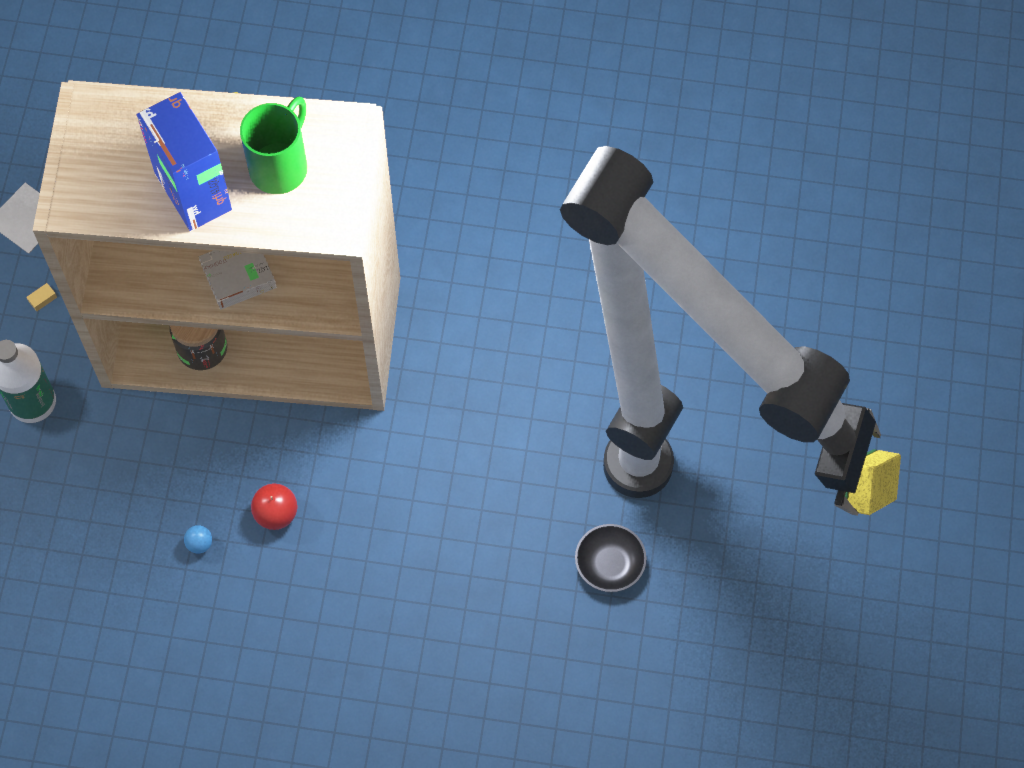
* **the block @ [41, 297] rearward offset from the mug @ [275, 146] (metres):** 0.5
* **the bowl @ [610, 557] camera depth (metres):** 3.1
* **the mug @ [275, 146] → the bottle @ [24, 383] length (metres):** 0.6
